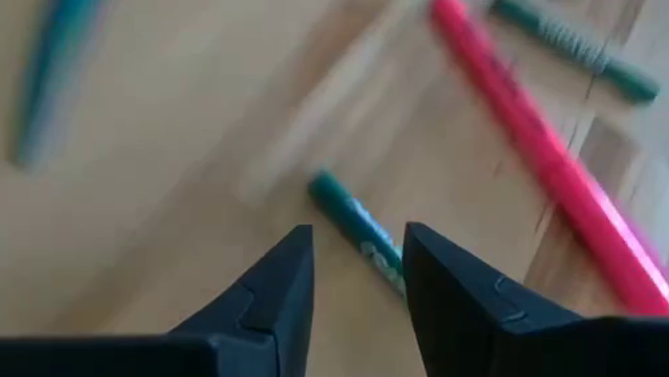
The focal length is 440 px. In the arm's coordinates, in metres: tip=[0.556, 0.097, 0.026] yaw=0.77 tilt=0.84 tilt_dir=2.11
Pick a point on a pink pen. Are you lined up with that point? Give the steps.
Pink pen: at (548, 154)
Going straight down, the gripper lands at: (336, 259)
Offset right in the image ~ 0.074 m
Offset up in the image ~ 0.039 m
Image right, in the arm's axes = (cos(yaw), sin(yaw)) = (cos(0.77), sin(0.77)) = (0.718, 0.696)
Image up, in the arm's axes = (-sin(yaw), cos(yaw)) = (-0.696, 0.718)
Move = offset right * image right + offset up * image up = 0.074 * (0.718, 0.696) + 0.039 * (-0.696, 0.718) = (0.026, 0.080) m
Goal = tip + move = (0.556, 0.097) + (0.026, 0.080) = (0.582, 0.177) m
Distance to move = sqrt(0.026**2 + 0.080**2) = 0.084 m
Lined up (within 0.02 m)? 0.084 >= 0.02, so no
